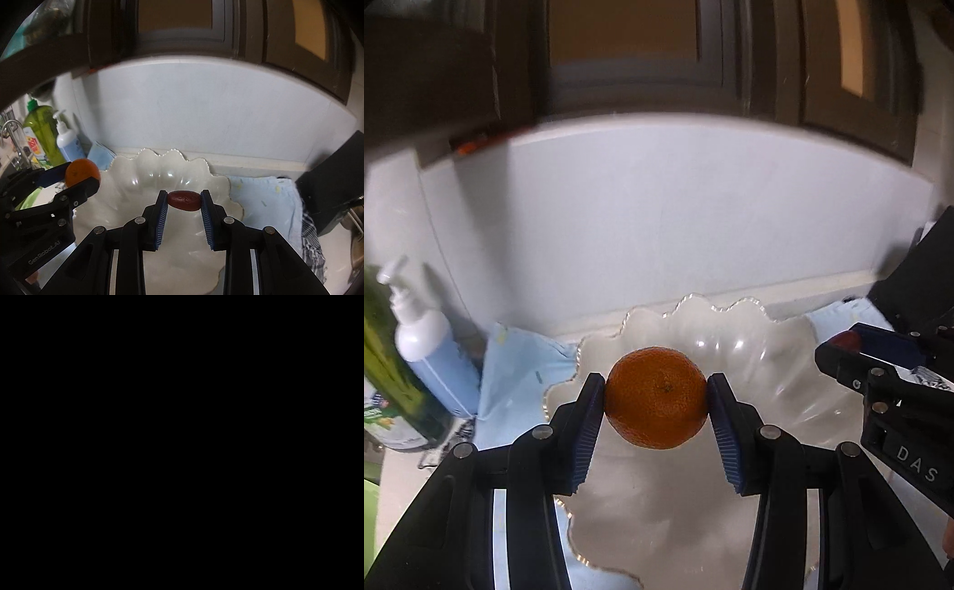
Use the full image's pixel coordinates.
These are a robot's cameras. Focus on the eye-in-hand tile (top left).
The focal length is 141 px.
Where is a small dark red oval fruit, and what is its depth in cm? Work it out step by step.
Location: (183, 201)
Opposite edges: (183, 210), (185, 190)
Apparent size = sqrt((185 - 183)**2 + (210 - 190)**2) = 20 px
Actual size ~ 1.7 cm
Distance from the camera = focal length * actual size / apparent size = 141 * 1.7 / 20 = 12.0 cm
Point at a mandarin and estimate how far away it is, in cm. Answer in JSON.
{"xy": [81, 173], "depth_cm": 12.0}
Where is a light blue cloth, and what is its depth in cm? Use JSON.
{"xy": [266, 197], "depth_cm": 25.7}
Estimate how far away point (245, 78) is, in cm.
19.1
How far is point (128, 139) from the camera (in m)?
0.31
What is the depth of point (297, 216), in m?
0.21
